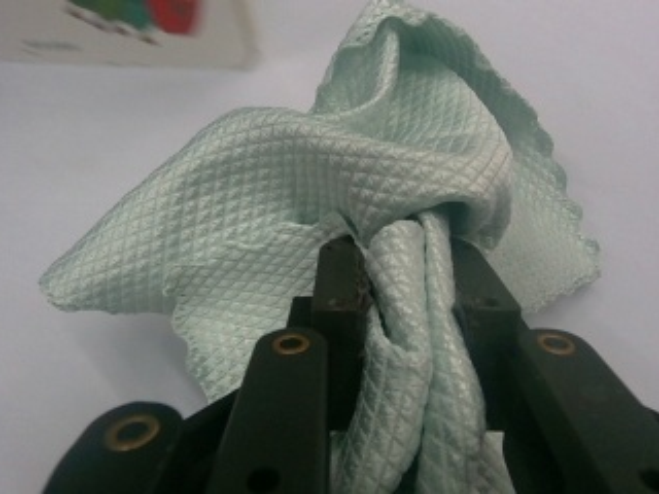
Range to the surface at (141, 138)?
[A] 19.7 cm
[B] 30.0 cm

A

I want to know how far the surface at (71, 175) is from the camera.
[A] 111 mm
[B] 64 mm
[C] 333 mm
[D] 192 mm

D

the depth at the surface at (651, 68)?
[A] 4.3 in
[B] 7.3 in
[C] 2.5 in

B

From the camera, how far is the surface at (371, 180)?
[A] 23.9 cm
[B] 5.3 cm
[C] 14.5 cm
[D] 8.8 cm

D

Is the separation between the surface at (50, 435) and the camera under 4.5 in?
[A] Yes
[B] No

B

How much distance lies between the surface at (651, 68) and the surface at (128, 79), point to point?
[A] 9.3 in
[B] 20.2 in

A

